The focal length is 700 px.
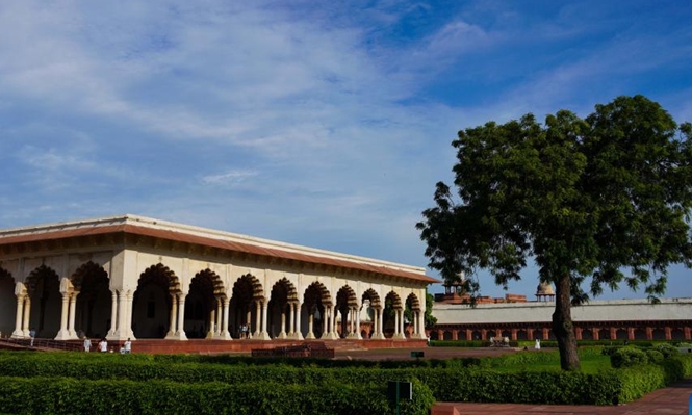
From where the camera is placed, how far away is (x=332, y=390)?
11.2 m

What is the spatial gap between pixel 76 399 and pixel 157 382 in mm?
1844

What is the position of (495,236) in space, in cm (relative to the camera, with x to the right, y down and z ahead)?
(421, 82, 1985)

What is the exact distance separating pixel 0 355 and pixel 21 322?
41.0 feet

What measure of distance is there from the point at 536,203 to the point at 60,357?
44.1 feet

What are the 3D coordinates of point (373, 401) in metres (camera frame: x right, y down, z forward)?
(0.41, 2.94, 10.67)

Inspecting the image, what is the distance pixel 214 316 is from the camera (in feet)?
130

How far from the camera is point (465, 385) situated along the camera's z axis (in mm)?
15096

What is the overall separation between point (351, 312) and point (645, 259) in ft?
94.4

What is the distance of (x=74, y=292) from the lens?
30.9m

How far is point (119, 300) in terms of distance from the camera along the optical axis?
29329 millimetres

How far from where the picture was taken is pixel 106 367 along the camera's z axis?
17.4 metres

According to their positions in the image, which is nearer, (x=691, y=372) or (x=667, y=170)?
(x=667, y=170)

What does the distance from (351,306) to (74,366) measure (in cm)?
2838

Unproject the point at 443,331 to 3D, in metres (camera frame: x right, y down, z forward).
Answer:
(9.79, 12.40, 70.72)

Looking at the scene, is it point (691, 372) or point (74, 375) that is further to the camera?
point (691, 372)

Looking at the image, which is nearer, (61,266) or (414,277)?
(61,266)

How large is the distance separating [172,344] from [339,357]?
7843 mm

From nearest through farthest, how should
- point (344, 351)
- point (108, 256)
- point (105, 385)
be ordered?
point (105, 385) → point (108, 256) → point (344, 351)

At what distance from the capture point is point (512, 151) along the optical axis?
1822 centimetres

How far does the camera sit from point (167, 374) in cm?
1678

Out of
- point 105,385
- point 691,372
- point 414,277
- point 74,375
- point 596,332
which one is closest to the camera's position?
point 105,385

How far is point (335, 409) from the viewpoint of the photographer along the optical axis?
11.0m
